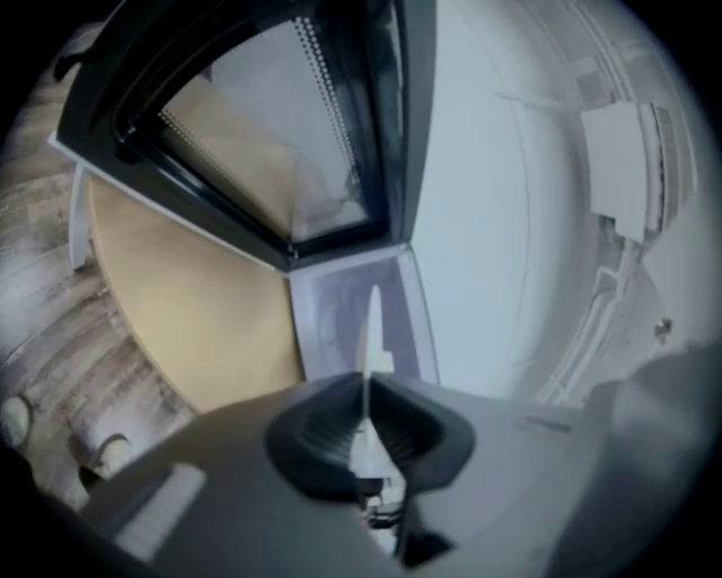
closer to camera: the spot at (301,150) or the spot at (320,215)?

spot at (301,150)

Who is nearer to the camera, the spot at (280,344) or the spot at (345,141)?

spot at (345,141)

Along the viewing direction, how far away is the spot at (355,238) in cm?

24.8

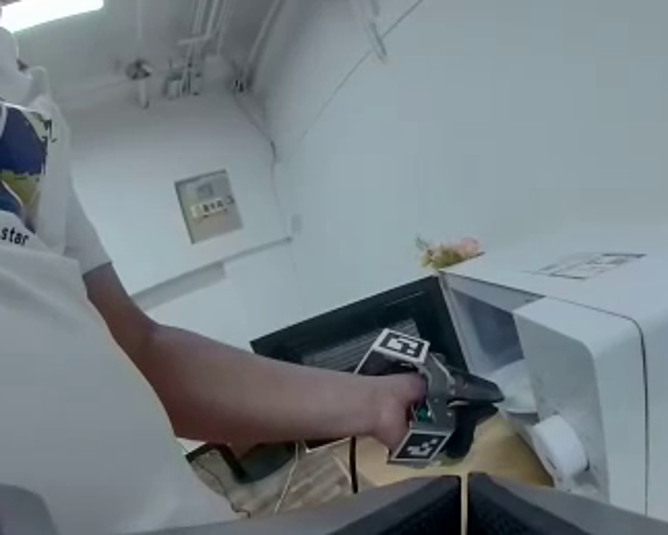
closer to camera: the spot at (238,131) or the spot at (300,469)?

spot at (300,469)

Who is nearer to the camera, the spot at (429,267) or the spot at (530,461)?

spot at (530,461)

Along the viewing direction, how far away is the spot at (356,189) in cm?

199.9

